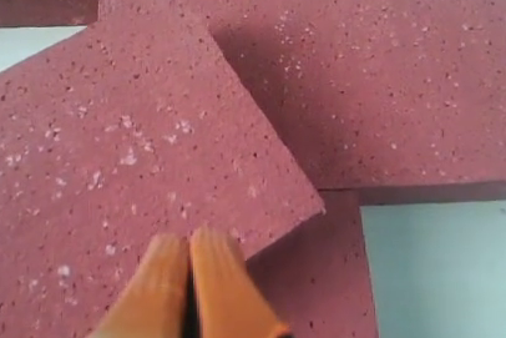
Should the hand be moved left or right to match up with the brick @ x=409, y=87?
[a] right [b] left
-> a
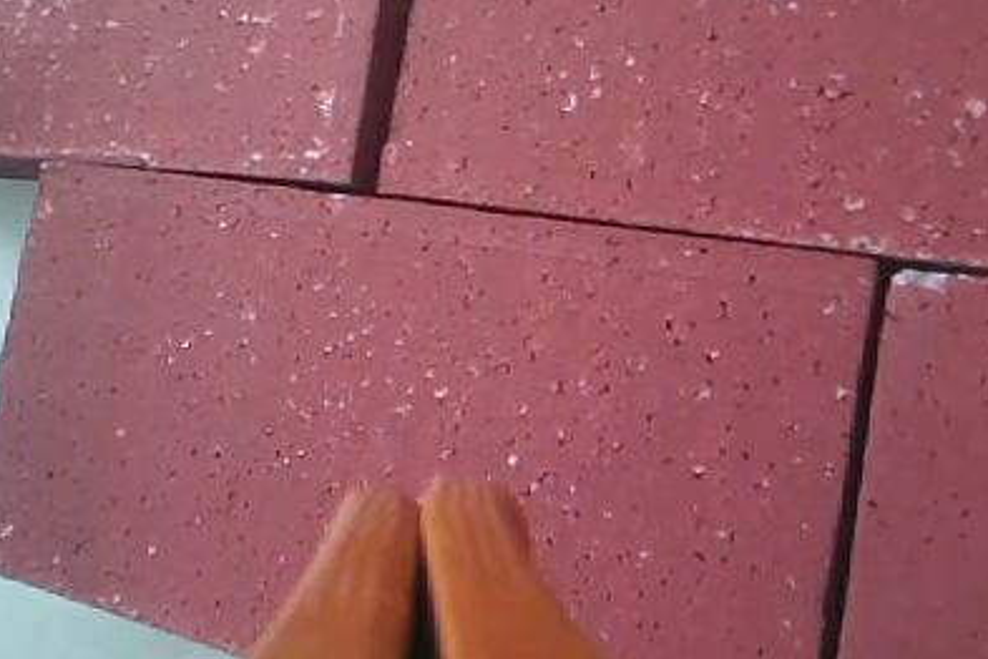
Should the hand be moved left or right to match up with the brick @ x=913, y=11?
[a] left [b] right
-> b
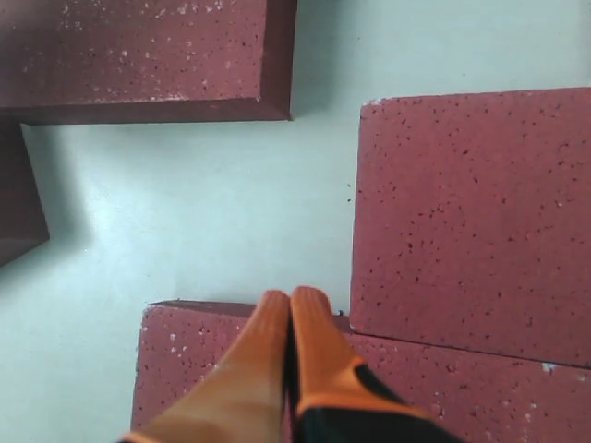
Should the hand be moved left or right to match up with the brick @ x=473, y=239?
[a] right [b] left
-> a
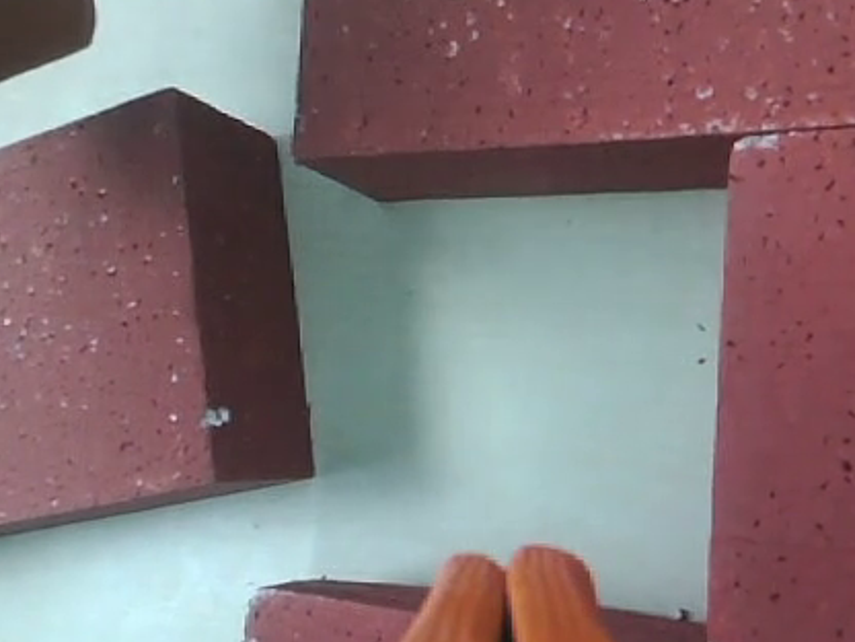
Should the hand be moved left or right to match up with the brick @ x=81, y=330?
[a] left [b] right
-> a
